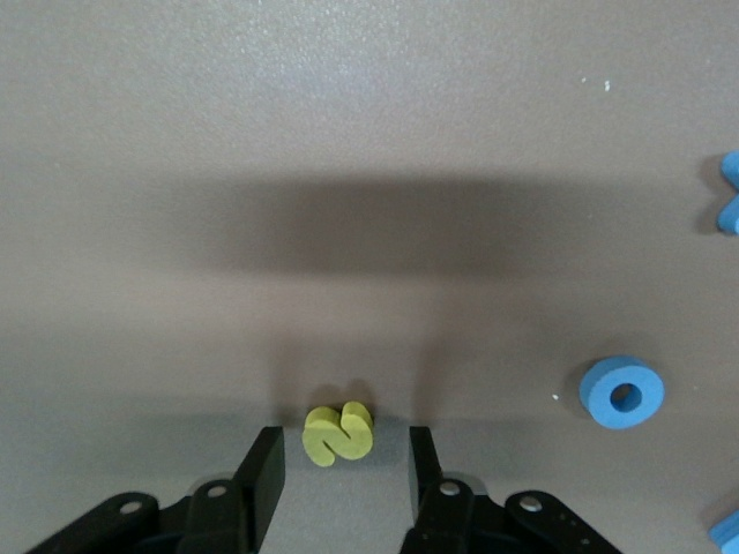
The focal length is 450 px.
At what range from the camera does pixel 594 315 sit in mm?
146

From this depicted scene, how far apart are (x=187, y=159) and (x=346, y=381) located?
87 millimetres

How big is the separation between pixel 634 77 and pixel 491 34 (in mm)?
42

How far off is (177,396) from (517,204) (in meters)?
0.131

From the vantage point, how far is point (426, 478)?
12.5cm

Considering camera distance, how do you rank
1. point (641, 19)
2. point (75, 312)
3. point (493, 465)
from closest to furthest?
1. point (641, 19)
2. point (75, 312)
3. point (493, 465)

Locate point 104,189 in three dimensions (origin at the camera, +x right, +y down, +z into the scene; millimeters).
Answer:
(-80, -28, 133)

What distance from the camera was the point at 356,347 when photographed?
0.150 meters

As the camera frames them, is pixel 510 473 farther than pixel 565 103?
Yes

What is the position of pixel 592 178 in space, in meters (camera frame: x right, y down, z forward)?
(0.065, -0.031, 0.132)

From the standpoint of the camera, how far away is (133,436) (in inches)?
6.41

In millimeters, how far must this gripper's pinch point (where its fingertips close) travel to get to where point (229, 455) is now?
43

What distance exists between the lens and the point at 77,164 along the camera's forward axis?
0.131 m

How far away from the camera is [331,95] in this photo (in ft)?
0.407

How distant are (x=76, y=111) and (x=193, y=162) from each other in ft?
0.113

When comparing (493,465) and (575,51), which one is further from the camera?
(493,465)

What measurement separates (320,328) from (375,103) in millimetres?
72

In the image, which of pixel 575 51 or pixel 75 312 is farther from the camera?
pixel 75 312

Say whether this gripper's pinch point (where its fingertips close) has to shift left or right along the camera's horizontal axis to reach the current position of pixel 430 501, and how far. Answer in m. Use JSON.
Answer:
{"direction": "right", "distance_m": 0.025}

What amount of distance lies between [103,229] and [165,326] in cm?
3.6

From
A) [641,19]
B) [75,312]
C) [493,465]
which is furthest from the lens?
[493,465]

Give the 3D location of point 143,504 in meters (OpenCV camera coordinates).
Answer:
(-0.056, 0.054, 0.108)

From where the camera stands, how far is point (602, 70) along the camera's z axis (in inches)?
4.80

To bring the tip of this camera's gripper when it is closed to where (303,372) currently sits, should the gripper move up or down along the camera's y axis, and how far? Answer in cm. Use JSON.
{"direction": "up", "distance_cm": 3.1}

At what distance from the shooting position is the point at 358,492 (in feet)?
0.561

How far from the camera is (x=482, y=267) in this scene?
141 mm

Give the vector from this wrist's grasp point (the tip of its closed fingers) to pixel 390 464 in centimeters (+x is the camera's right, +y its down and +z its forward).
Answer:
(1.7, 0.6, 0.2)
